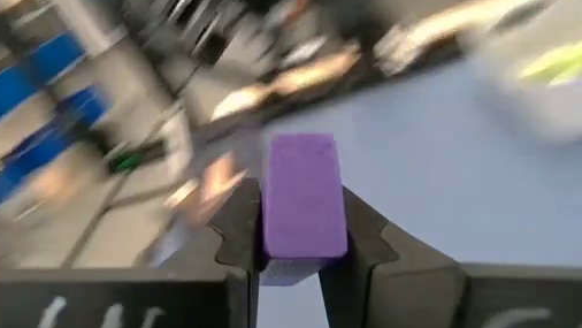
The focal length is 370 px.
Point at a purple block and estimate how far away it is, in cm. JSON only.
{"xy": [303, 196], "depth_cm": 7.1}
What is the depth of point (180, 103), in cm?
69.5
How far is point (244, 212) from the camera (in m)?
0.079
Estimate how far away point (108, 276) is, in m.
0.034
